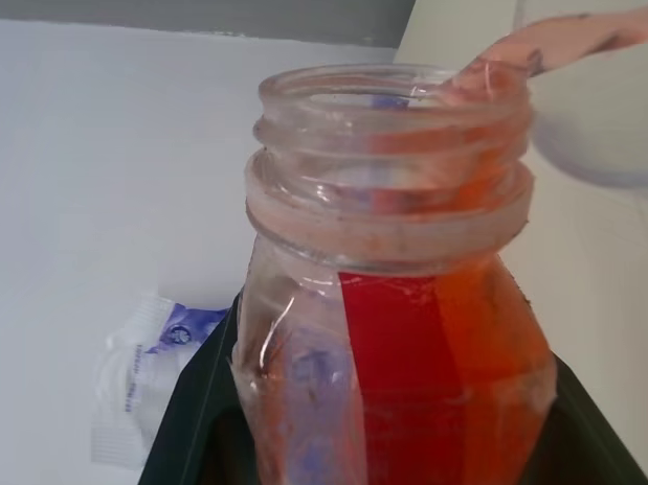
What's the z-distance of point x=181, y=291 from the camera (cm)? 54.5 cm
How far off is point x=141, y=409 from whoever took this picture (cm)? 50.0 cm
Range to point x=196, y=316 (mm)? 517 mm
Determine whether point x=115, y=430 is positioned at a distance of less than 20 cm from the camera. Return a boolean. false
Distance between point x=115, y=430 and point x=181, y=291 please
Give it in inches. 7.2 in
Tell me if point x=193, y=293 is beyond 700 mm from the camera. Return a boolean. false
